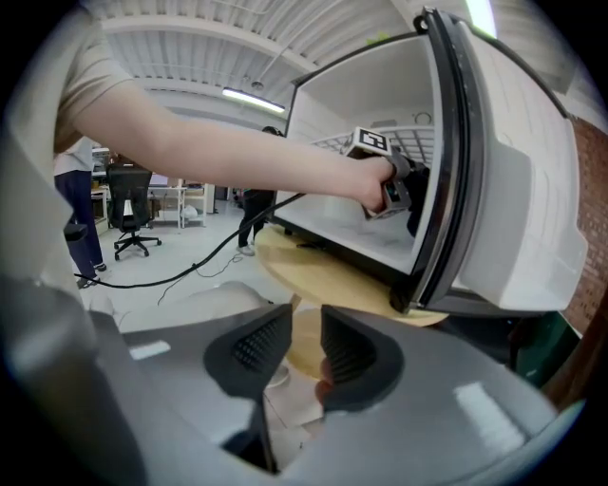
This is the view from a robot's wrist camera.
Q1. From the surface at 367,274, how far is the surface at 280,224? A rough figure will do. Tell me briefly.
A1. Best guess: 27 cm.

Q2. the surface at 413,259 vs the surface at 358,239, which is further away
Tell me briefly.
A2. Farther: the surface at 358,239

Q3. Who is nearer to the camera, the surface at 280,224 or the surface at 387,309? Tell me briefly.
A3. Should be the surface at 387,309.

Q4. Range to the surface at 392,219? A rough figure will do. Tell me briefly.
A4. Roughly 35 cm.

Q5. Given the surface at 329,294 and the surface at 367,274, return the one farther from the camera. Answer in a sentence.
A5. It's the surface at 367,274.

